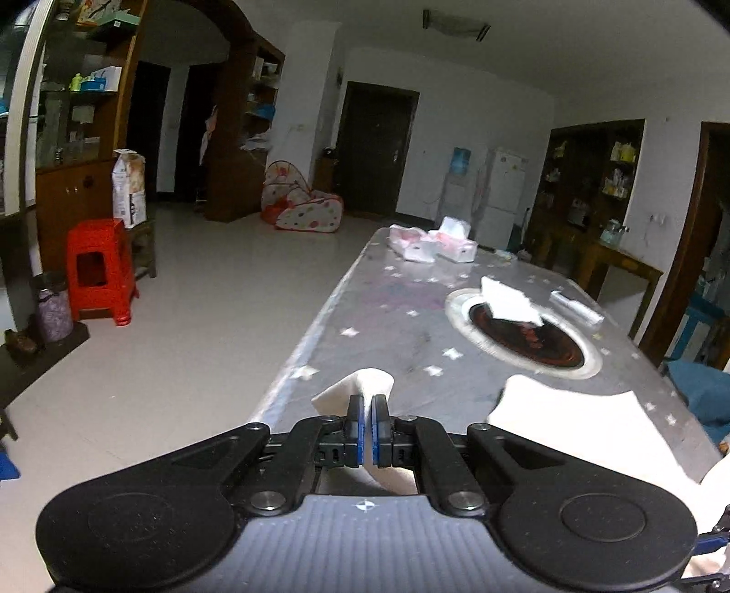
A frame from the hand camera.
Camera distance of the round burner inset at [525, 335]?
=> 0.56 m
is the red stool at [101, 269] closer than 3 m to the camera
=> yep
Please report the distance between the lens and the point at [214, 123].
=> 2.99 m
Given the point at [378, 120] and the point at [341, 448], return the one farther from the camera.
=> the point at [378, 120]
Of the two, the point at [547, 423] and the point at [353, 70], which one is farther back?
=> the point at [353, 70]
